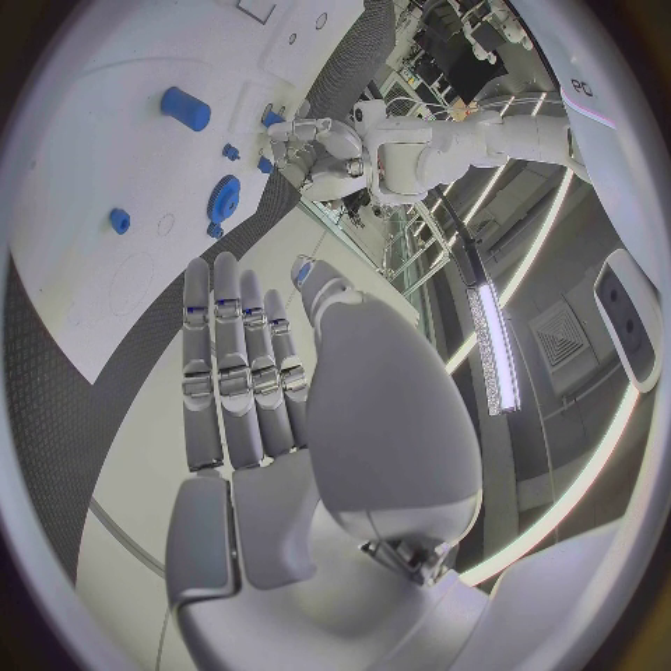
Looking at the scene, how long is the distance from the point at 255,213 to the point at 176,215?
0.270m

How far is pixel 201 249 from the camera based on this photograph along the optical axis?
260 mm

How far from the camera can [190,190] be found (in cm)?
15.7

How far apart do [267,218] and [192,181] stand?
1.316 feet

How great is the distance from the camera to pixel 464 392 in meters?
2.049

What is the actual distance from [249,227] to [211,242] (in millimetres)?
167

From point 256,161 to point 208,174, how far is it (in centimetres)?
11.5

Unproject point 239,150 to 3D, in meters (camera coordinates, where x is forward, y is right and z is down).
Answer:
(0.192, -0.121, -0.202)

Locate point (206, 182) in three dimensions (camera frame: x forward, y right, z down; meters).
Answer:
(0.174, -0.151, -0.151)

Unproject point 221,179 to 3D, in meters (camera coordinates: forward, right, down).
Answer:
(0.199, -0.147, -0.170)

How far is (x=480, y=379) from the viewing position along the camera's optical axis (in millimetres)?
1917

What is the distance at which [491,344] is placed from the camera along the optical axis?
0.496 metres

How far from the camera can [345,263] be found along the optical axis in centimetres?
131.9

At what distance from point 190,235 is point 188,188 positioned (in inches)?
2.77

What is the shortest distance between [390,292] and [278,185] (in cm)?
111.9

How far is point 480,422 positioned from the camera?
1.810m

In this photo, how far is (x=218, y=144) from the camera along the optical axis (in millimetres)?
151

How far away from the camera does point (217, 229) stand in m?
0.244
